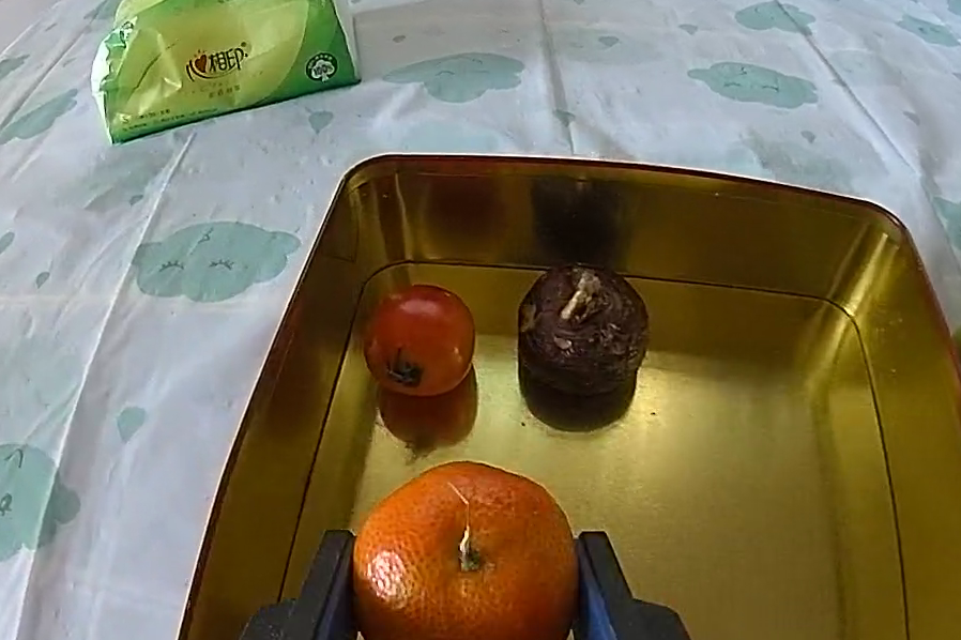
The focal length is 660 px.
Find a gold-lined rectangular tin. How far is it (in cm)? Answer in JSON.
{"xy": [941, 406], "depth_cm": 14.5}
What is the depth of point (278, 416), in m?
0.156
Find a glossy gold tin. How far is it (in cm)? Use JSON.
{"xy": [941, 341], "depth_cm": 14.5}
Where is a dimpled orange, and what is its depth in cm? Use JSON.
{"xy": [467, 577], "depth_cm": 9.3}
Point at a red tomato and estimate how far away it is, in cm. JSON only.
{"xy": [418, 338], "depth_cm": 18.1}
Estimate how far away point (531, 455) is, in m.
0.188
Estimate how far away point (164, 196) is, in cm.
26.7
